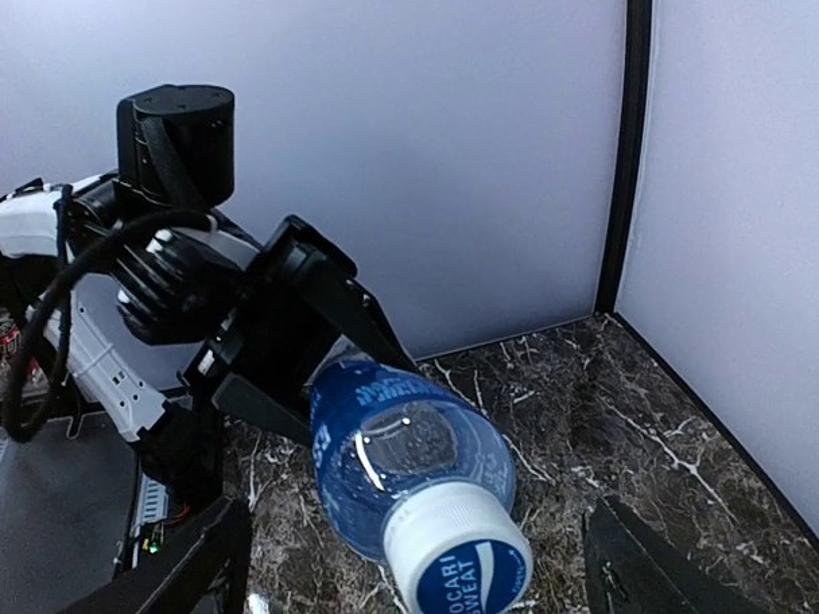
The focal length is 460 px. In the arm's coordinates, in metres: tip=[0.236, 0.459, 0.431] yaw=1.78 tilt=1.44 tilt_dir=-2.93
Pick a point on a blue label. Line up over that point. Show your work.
Blue label: pixel (477, 579)
Spot straight below the gripper: (419, 525)
Error right in the image ≈ 0.012 m
Error up in the image ≈ -0.012 m
Image right, in the arm's axes = (cos(yaw), sin(yaw)) = (cos(1.78), sin(1.78)) = (-0.208, 0.978)
Image up, in the arm's axes = (-sin(yaw), cos(yaw)) = (-0.978, -0.208)
Move = error right × image right + error up × image up = 0.012 × (-0.208, 0.978) + (-0.012) × (-0.978, -0.208) = (0.009, 0.014) m
Goal = tip + move = (0.236, 0.459) + (0.009, 0.014) = (0.245, 0.473) m
Distance to move = √(0.009² + 0.014²) = 0.017 m
Lined up already (within 0.02 m)? 0.017 < 0.02, so yes
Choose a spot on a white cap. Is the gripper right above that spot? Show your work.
White cap: pixel (460, 556)
Spot straight below the gripper: (419, 525)
Error right in the image ≈ 0.008 m
Error up in the image ≈ -0.009 m
Image right, in the arm's axes = (cos(yaw), sin(yaw)) = (cos(1.78), sin(1.78)) = (-0.208, 0.978)
Image up, in the arm's axes = (-sin(yaw), cos(yaw)) = (-0.978, -0.208)
Move = error right × image right + error up × image up = 0.008 × (-0.208, 0.978) + (-0.009) × (-0.978, -0.208) = (0.007, 0.010) m
Goal = tip + move = (0.236, 0.459) + (0.007, 0.010) = (0.243, 0.469) m
Distance to move = √(0.007² + 0.010²) = 0.012 m
Lined up (within 0.02 m)? 0.012 < 0.02, so yes
